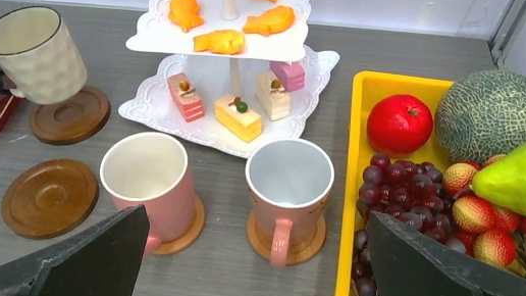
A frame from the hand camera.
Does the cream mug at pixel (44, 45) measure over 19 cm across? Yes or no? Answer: No
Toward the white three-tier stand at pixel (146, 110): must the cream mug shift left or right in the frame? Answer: Right
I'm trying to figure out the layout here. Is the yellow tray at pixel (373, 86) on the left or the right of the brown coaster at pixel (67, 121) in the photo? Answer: Right
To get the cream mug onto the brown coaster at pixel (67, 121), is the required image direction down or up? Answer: Down
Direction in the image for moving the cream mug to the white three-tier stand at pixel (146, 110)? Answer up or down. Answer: Down
